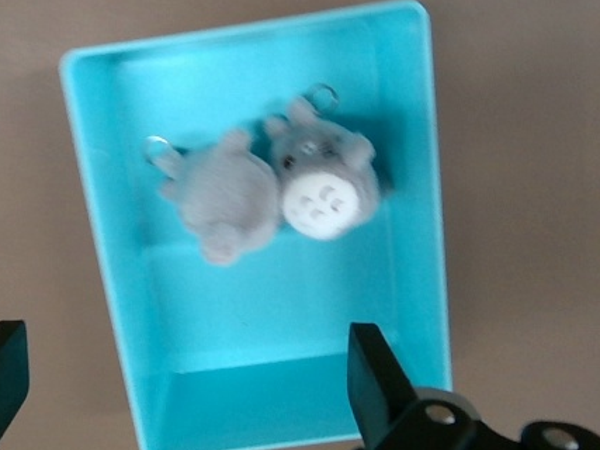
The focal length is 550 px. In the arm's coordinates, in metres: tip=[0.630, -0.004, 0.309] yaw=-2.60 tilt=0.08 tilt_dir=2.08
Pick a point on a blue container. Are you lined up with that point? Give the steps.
Blue container: pixel (302, 312)
Where the gripper would land: (209, 178)
Error right in the image ≈ 0.081 m
Error up in the image ≈ -0.148 m
Image right, in the arm's axes = (cos(yaw), sin(yaw)) = (cos(-2.60), sin(-2.60)) = (-0.857, -0.516)
Image up, in the arm's axes = (-sin(yaw), cos(yaw)) = (0.516, -0.857)
Move = error right · image right + error up · image up = 0.081 · (-0.857, -0.516) + (-0.148) · (0.516, -0.857) = (-0.146, 0.085) m
New position = tip + move = (0.630, -0.004) + (-0.146, 0.085) = (0.484, 0.081) m
Distance to move = √((-0.146)² + 0.085²) = 0.169 m
Lined up (within 0.02 m)? 0.169 ≥ 0.02, so no
